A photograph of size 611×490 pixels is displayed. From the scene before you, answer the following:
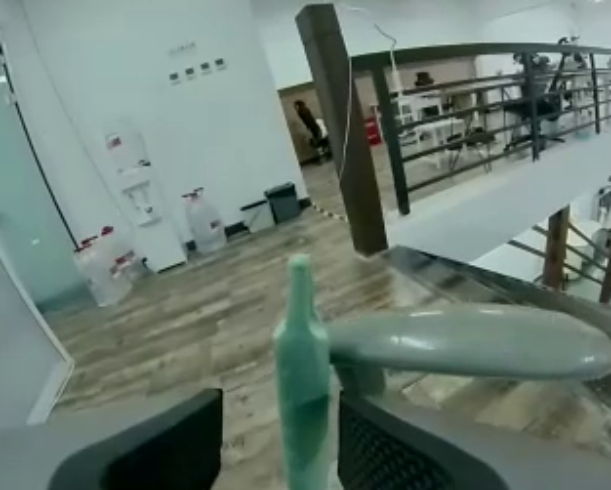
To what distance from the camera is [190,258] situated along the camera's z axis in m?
2.371

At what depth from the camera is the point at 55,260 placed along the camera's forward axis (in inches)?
73.87

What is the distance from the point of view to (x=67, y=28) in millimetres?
1635

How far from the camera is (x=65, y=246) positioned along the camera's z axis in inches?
74.51

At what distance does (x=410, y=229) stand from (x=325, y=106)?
0.798m

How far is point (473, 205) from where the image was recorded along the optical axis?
1.718 metres

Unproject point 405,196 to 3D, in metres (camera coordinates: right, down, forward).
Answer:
(0.567, -0.277, 1.640)

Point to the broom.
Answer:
[301, 448]

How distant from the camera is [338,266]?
1604 mm

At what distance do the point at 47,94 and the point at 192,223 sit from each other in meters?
1.645

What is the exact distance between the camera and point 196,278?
1.968 m

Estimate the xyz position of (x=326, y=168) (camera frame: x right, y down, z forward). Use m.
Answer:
(0.325, -1.133, 4.325)

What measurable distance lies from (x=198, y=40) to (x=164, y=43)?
273mm

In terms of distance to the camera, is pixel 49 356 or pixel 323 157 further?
pixel 323 157

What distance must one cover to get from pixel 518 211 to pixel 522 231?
0.187m

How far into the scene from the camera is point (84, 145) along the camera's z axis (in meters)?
1.972

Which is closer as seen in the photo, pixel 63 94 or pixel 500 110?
pixel 63 94

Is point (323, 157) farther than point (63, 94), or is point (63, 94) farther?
point (323, 157)
